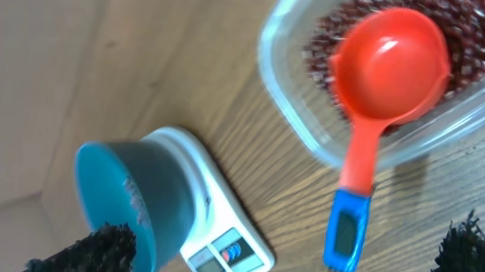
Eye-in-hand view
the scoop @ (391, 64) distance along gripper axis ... 114 mm.
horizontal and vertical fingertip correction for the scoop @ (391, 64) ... Right 59 mm, up 27 mm.
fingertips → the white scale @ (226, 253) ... 316 mm.
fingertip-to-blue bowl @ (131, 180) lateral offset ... Left 151 mm.
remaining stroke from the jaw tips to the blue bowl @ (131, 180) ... 177 mm.
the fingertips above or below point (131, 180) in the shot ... Below.
